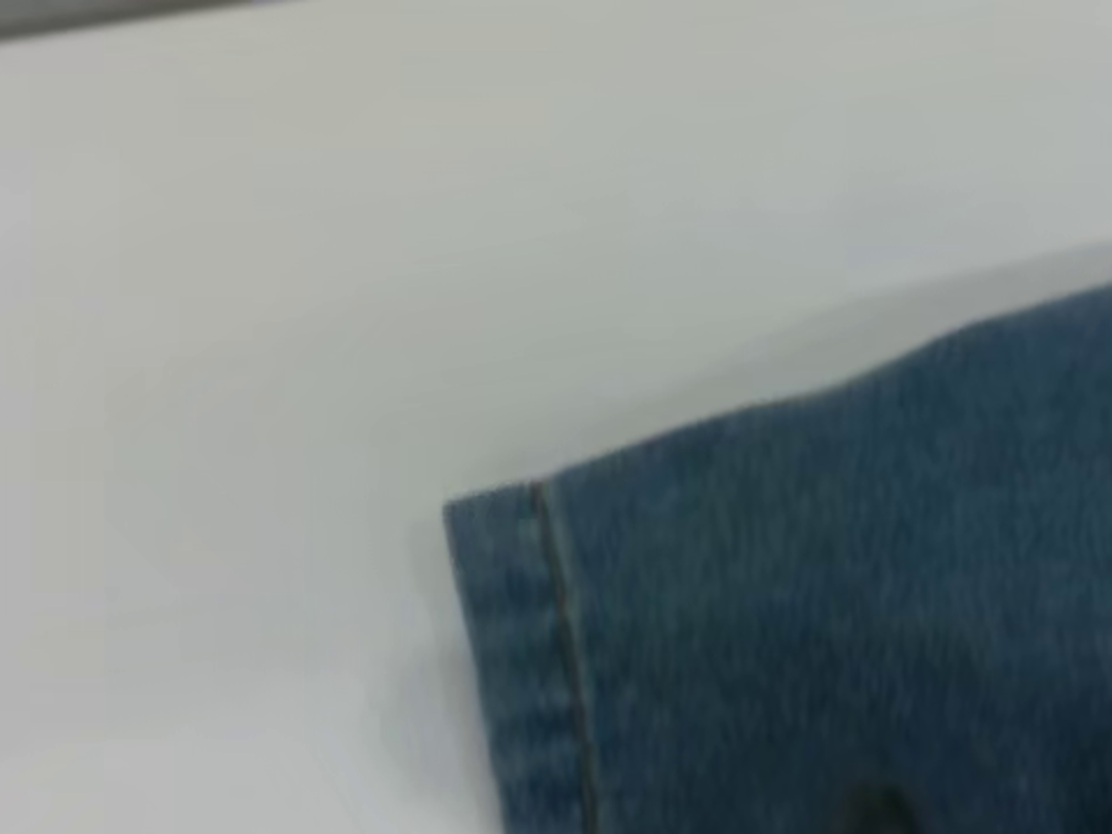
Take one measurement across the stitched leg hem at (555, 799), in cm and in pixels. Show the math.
True span ≈ 1.5 cm
Endpoints: (502, 808), (591, 794)
Span in pixels = √((591 − 502)² + (808 − 794)²) = 90 px
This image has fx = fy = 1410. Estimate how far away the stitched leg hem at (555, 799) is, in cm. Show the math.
Depth = focal length × true span / span in pixels = 1410 × 1.5 / 90 = 23.5 cm
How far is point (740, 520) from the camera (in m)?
0.23
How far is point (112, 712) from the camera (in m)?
0.23
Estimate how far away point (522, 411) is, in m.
0.25
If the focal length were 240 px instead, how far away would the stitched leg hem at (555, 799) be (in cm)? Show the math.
Depth = focal length × true span / span in pixels = 240 × 1.5 / 90 = 4.0 cm
